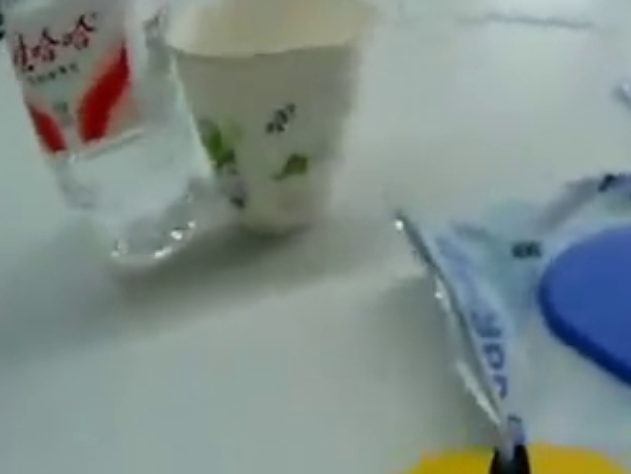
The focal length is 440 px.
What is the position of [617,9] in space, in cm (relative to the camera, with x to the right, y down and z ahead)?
(33.1, -29.1, 38.7)

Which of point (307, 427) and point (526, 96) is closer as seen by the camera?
point (307, 427)

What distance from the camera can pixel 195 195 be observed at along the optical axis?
0.671 feet

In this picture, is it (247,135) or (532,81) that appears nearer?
(247,135)

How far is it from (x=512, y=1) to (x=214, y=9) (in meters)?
0.345

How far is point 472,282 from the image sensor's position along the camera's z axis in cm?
14.3

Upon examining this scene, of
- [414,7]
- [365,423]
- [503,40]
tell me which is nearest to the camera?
[365,423]

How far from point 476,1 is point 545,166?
0.820 feet

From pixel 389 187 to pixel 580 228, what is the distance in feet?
0.282

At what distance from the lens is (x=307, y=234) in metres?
0.182

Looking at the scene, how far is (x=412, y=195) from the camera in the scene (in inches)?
7.53

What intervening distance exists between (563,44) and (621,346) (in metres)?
0.289

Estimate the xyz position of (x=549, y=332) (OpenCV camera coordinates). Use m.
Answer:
(0.078, 0.033, 0.132)

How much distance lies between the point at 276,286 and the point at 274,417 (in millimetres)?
50

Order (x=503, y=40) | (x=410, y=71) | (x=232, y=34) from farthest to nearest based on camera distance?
(x=503, y=40), (x=410, y=71), (x=232, y=34)

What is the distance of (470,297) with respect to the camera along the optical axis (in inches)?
5.46

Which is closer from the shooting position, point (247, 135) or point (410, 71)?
point (247, 135)

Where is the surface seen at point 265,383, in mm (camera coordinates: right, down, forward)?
(-19, 48, 143)

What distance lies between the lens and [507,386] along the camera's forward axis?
0.390ft

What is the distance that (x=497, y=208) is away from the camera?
0.536ft

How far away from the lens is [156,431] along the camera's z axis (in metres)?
0.136

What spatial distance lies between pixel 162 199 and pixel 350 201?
82 mm

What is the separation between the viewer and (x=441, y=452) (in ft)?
0.394
